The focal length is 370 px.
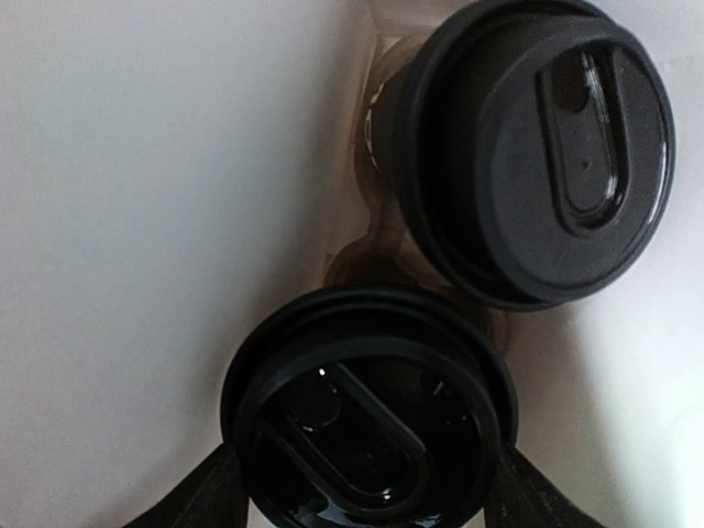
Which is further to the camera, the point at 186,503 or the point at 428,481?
the point at 428,481

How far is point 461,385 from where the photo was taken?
0.269 feet

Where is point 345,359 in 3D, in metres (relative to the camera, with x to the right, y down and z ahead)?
(-0.004, 0.019, 0.083)

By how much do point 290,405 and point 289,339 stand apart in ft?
0.055

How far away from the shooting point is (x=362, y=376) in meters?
0.086

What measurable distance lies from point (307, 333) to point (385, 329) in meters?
0.020

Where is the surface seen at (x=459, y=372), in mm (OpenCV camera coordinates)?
(23, 22, 82)

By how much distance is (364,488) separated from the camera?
0.087 meters

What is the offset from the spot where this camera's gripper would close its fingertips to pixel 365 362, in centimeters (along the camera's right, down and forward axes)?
(0.0, -3.3, -0.8)

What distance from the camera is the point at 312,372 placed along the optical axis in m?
0.085

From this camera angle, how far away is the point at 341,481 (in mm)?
87

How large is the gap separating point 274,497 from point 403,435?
4.0 cm

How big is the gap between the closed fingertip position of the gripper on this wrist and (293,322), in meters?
0.045

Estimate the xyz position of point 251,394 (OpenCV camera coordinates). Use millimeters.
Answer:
(-27, 29, 85)

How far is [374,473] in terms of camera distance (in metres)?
0.088

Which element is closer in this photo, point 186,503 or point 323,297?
point 186,503

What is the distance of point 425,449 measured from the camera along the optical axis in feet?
0.280

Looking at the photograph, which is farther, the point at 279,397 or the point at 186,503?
the point at 279,397

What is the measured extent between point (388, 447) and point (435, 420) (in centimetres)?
1.4

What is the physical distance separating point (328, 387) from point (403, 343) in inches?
0.83

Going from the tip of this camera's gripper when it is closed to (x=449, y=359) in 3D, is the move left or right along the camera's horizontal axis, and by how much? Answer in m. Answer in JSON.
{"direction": "right", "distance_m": 0.019}

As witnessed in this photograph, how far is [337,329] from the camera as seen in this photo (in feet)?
0.289

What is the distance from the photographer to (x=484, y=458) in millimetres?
84
